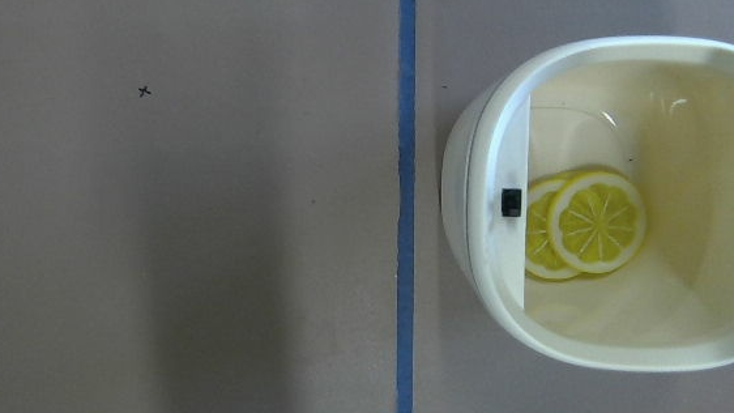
Operator: Check whether the width of the lemon at (596, 225) is under 11 cm. (Y/N)
Robot: Y
Operator: For this image, determine the depth of the lemon at (596, 225). Report lengths in centimetres. Roughly is fine.
Robot: around 36 cm
